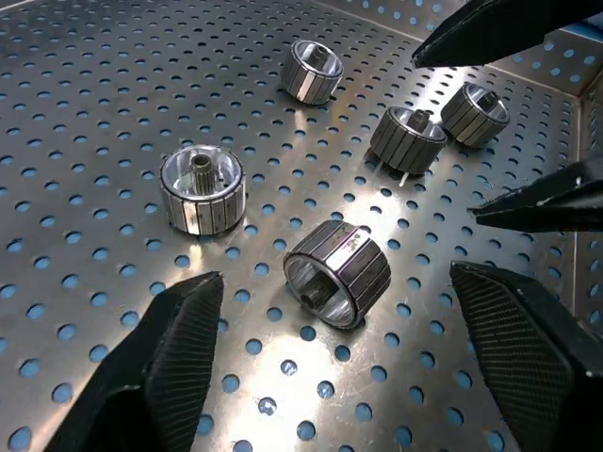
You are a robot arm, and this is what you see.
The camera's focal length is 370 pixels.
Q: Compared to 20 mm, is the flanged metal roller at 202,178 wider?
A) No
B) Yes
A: B
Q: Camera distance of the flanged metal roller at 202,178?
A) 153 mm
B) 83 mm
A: A
